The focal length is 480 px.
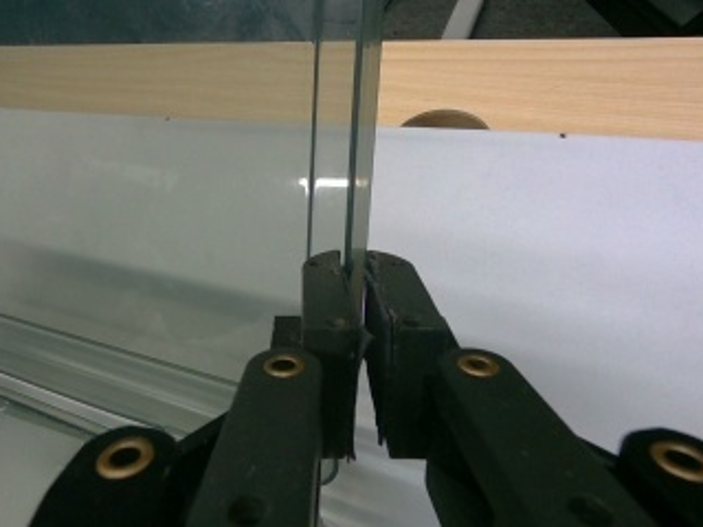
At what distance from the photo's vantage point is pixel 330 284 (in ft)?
0.303

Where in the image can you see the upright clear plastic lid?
(121, 220)

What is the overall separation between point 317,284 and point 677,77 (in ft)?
0.768

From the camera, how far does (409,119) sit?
0.255m

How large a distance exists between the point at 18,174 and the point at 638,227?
204 mm

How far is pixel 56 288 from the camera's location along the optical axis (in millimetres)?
157

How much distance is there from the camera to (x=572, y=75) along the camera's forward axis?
0.819 ft

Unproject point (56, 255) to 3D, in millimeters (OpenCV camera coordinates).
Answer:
(-99, -3, 152)

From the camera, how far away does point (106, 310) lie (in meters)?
0.159

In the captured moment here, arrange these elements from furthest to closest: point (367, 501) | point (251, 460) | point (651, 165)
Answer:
point (651, 165), point (367, 501), point (251, 460)

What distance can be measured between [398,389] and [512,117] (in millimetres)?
202

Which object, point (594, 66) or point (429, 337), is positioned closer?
point (429, 337)

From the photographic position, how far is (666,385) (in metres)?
0.143

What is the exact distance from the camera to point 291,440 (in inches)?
2.17

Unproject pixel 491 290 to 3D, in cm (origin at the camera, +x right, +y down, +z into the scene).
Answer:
(4.7, 0.9, 16.8)

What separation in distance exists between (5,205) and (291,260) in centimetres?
9.4

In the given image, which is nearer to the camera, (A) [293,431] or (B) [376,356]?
(A) [293,431]

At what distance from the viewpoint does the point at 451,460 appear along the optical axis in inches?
2.75
